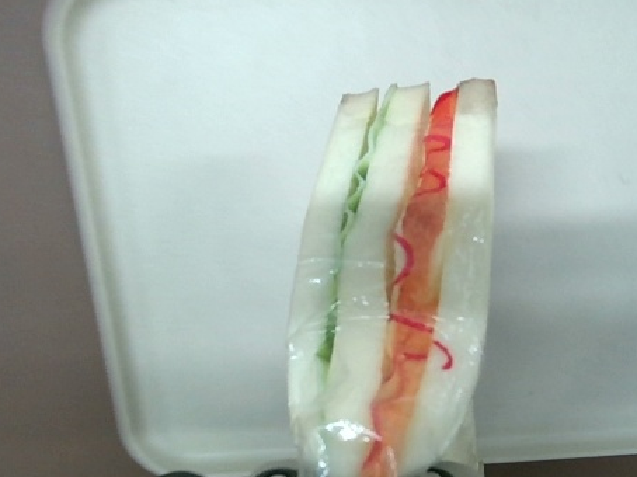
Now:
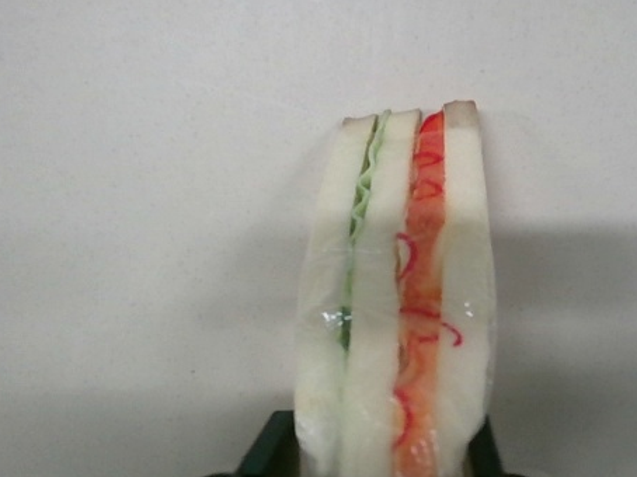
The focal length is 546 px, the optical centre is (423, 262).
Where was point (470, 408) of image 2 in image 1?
moved
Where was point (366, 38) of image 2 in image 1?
[415, 54]
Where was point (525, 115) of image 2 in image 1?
[526, 102]
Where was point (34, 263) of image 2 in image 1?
[190, 219]
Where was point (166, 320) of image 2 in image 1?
[281, 256]
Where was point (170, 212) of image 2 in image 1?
[283, 180]
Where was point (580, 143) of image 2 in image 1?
[564, 120]
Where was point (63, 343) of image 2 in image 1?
[210, 275]
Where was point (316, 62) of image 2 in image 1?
[381, 72]
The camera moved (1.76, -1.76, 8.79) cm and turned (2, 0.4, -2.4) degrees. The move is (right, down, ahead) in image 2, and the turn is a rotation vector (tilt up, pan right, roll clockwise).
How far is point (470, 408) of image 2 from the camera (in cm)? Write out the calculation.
In image 1: it moved, so can't triangulate
Depth by eye ≈ 13.3 cm
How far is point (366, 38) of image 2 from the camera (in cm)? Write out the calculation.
In image 1: (415, 54)
Lens distortion: small
With the camera's turn undone = (415, 54) rotated by (-2, -0.4, 2.4) degrees = (420, 75)
Disparity in x = 420 - 366 = 54 px
Pixels from centre = 420 - 423 = -3 px
Depth = (focal length * move right - pixels from centre * move ahead) / disparity = (546 * 1.76 - (-3) * 8.79) / 54 = (960.96 - (-26.37)) / 54 = 987.33 / 54 = 18.3 cm
